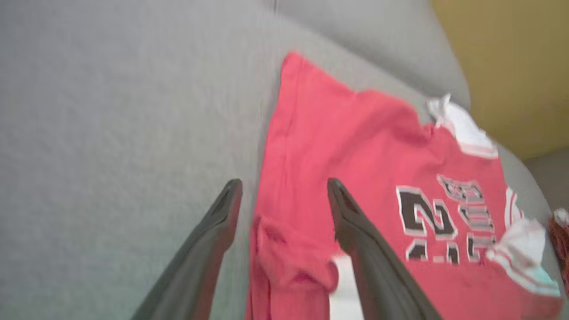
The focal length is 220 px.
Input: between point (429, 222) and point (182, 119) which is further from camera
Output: Point (429, 222) is farther.
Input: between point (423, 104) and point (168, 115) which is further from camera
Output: Point (423, 104) is farther.
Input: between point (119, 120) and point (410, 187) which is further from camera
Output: Point (410, 187) is farther.
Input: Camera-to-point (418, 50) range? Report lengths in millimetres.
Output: 506mm from the camera.
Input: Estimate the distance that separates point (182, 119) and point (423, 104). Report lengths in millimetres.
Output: Estimated: 351mm.
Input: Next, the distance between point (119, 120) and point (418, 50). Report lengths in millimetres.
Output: The distance is about 620mm.
